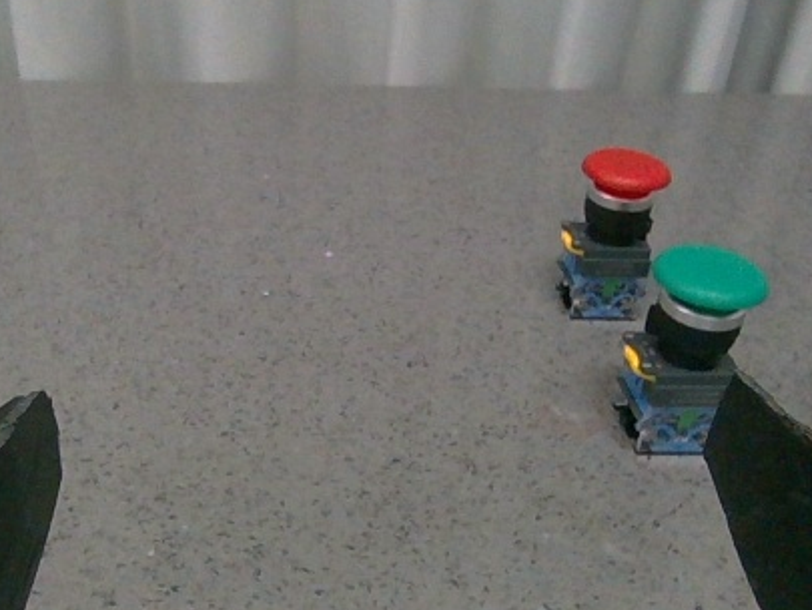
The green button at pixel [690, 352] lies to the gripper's right.
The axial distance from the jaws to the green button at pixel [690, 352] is 15 centimeters.
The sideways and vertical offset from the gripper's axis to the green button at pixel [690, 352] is 13 centimeters right and 11 centimeters down.
